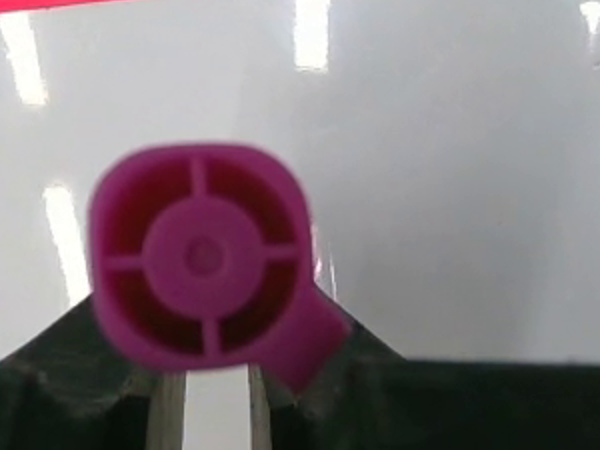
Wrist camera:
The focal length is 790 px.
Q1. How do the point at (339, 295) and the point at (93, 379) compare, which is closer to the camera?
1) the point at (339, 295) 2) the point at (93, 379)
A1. 2

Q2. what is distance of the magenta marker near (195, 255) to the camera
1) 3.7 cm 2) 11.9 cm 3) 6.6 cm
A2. 3

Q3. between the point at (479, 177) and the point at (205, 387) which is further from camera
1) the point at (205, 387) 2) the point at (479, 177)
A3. 1

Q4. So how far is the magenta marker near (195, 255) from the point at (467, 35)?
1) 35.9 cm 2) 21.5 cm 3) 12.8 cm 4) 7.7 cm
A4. 3

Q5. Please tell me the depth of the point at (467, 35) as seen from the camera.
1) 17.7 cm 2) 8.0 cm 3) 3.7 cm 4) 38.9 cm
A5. 1

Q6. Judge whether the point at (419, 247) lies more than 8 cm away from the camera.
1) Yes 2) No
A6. 1

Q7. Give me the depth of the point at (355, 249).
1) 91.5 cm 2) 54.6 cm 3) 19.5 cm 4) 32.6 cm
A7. 3

